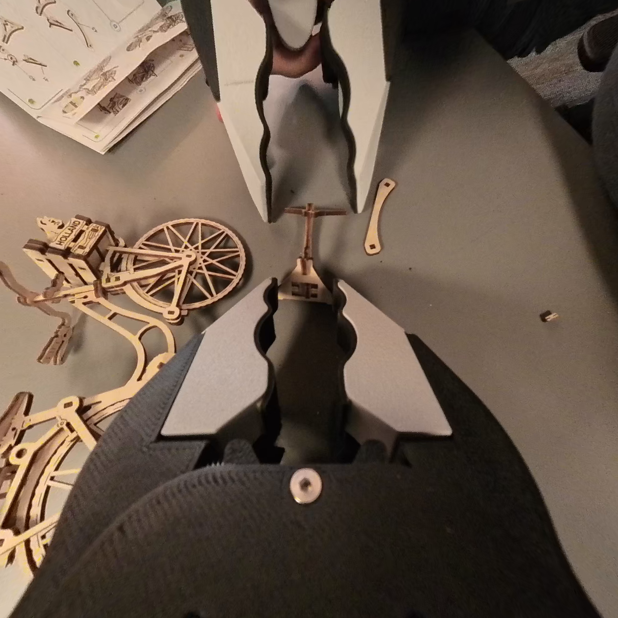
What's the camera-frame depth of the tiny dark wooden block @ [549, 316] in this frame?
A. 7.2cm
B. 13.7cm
B
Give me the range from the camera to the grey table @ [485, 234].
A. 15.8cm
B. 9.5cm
A
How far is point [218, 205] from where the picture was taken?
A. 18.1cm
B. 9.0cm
A
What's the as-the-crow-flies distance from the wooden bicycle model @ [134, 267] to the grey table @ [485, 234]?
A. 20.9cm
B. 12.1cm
A
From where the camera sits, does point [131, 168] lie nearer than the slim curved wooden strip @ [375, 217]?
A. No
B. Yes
A
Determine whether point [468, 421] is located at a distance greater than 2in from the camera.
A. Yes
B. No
A
